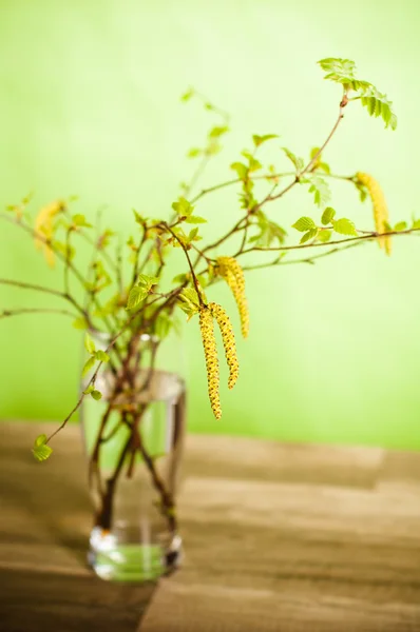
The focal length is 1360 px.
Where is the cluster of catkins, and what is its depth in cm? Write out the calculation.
Position in the image: (225, 327)
Edges: (214, 415), (231, 257)
Apparent size = √((231 − 214)² + (415 − 257)²) = 159 px
Real size ≈ 7.9 cm
Depth = focal length × real size / apparent size = 1360 × 7.9 / 159 = 67.6 cm
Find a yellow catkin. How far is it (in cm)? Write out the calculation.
Position in the image: (210, 358)
Edges: (204, 305), (217, 418)
Apparent size = √((217 − 204)² + (418 − 305)²) = 114 px
Real size ≈ 5.6 cm
Depth = focal length × real size / apparent size = 1360 × 5.6 / 114 = 66.8 cm
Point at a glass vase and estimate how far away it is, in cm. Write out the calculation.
Position in the image: (135, 465)
Edges: (131, 580), (144, 334)
Apparent size = √((144 − 131)² + (580 − 334)²) = 246 px
Real size ≈ 16.7 cm
Depth = focal length × real size / apparent size = 1360 × 16.7 / 246 = 92.3 cm
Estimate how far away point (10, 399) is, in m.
1.25
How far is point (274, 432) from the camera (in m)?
1.22
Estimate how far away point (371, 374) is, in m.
1.19
